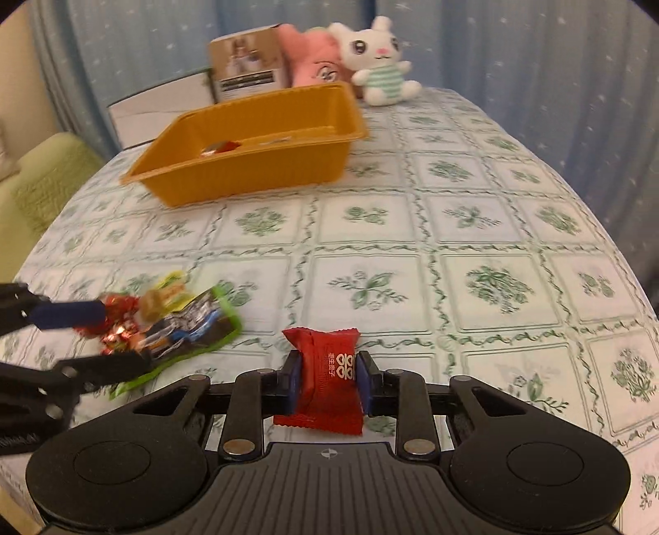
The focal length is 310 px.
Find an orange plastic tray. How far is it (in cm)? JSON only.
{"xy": [321, 119], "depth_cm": 41.2}
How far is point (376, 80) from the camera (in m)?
0.45
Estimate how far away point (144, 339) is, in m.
0.17
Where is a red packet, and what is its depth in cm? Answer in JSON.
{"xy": [328, 402], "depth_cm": 12.8}
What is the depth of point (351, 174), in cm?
32.7
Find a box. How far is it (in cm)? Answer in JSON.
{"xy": [248, 63], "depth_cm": 45.8}
